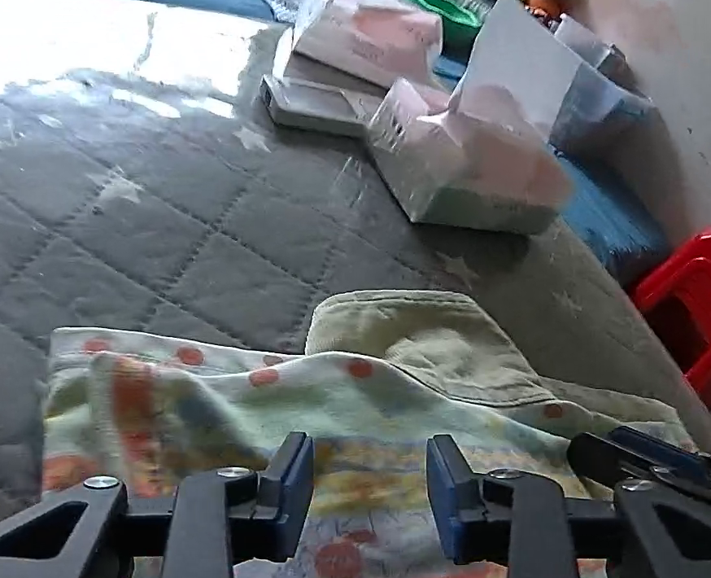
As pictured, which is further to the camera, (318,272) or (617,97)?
(617,97)

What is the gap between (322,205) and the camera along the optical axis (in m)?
0.328

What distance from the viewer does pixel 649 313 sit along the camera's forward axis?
1291mm

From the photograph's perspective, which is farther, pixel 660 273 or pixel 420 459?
pixel 660 273

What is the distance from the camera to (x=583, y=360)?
0.344 metres

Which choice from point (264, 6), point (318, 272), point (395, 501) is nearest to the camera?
point (395, 501)

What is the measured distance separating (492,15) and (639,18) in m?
1.595

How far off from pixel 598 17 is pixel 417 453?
73.69 inches

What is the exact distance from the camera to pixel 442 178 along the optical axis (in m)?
0.334

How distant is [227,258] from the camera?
26.7 centimetres

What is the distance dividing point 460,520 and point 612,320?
337 millimetres

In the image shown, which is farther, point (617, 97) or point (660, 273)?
point (617, 97)

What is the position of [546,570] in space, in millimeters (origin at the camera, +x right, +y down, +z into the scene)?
(25, 37, 69)

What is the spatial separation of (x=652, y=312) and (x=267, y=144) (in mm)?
1208

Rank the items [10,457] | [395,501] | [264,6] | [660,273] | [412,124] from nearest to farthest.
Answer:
[10,457] → [395,501] → [412,124] → [660,273] → [264,6]

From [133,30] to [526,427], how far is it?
355mm

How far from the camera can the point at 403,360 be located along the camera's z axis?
0.809ft

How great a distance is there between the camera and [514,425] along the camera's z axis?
249 millimetres

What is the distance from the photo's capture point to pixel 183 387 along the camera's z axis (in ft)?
0.586

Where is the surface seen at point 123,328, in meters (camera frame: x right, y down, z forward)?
(-0.087, 0.015, 0.214)

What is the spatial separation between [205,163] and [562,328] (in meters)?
0.231

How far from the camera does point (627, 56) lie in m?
1.597

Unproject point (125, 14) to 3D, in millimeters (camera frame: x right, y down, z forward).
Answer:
(-168, -200, 384)
